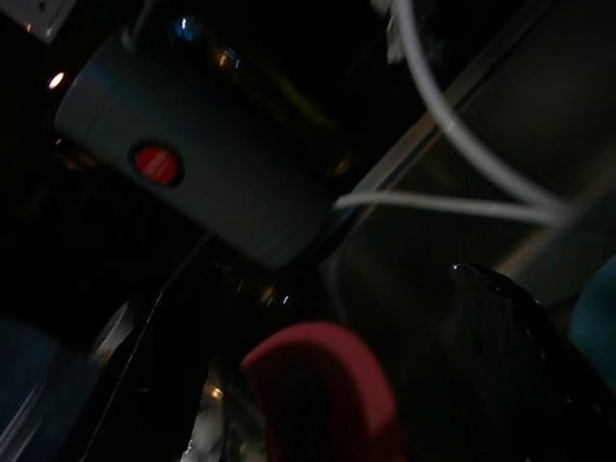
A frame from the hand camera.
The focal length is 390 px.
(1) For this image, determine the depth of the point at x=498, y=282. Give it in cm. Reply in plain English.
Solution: Somewhere near 9.0 cm.
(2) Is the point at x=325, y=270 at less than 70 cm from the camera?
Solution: yes
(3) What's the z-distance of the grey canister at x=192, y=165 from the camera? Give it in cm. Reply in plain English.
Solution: That's 34.4 cm.
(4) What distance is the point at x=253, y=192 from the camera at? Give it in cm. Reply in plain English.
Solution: The depth is 36.6 cm.
